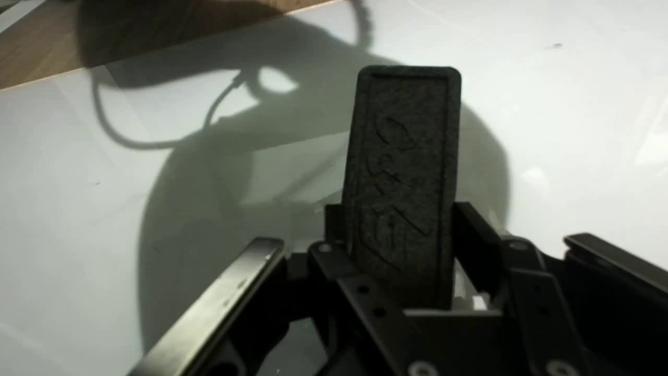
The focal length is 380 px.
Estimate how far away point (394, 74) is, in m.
0.185
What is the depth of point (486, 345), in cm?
8.6
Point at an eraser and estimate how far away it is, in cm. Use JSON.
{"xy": [404, 173], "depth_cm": 16.7}
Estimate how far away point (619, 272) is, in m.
0.109
